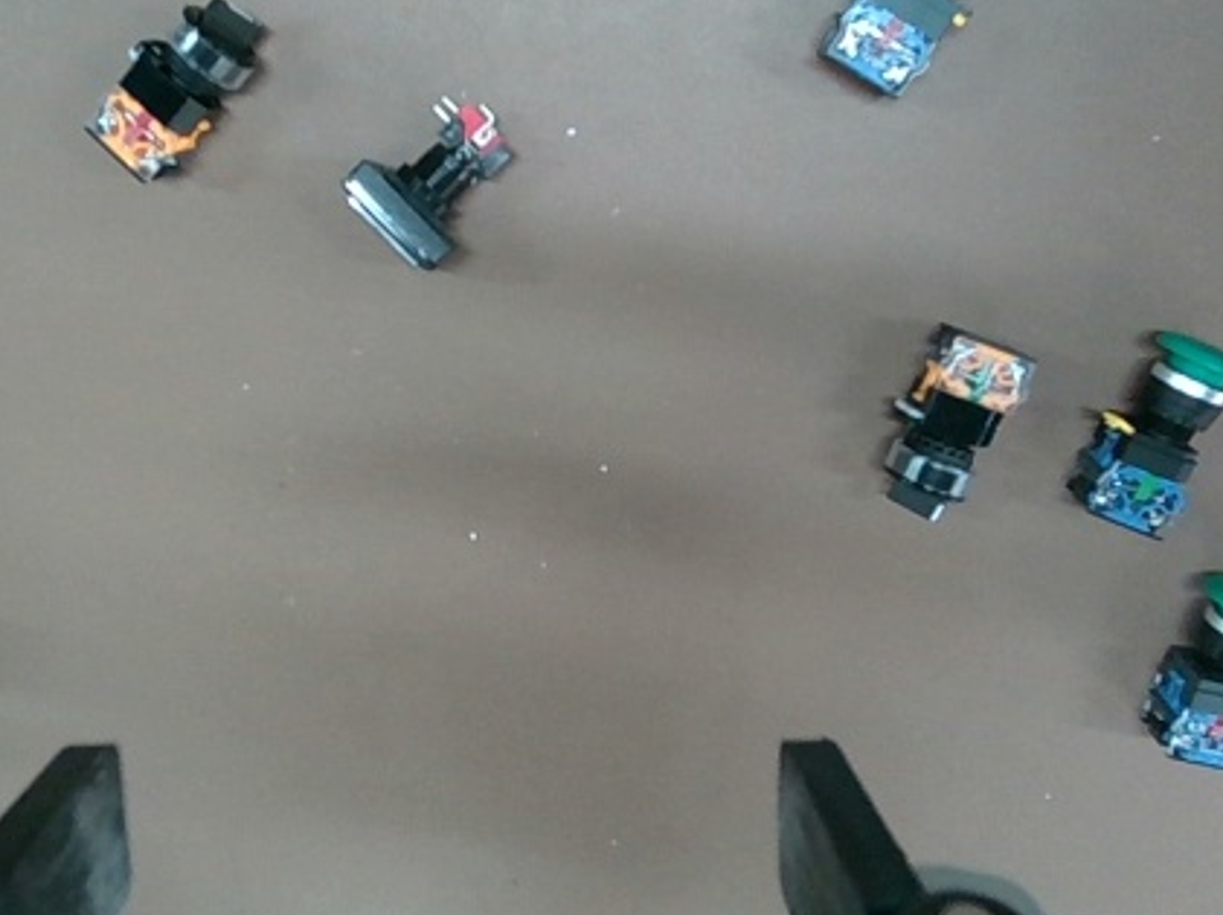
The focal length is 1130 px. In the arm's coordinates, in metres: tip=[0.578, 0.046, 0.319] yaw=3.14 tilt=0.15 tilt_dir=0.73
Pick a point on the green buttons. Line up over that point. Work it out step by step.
Green buttons: at (1175, 440)
Spot straight below the gripper: (573, 350)
Offset right in the image ~ 0.245 m
Offset up in the image ~ -0.032 m
Image right, in the arm's axes = (cos(yaw), sin(yaw)) = (cos(3.14), sin(3.14)) = (-1.000, 0.002)
Image up, in the arm's axes = (-sin(yaw), cos(yaw)) = (-0.002, -1.000)
Move = offset right * image right + offset up * image up = 0.245 * (-1.000, 0.002) + (-0.032) * (-0.002, -1.000) = (-0.245, 0.032) m
Target = tip + move = (0.578, 0.046) + (-0.245, 0.032) = (0.333, 0.078) m
Distance to move = sqrt((-0.245)**2 + 0.032**2) = 0.247 m
Already lined up (within 0.02 m)? 0.247 >= 0.02, so no
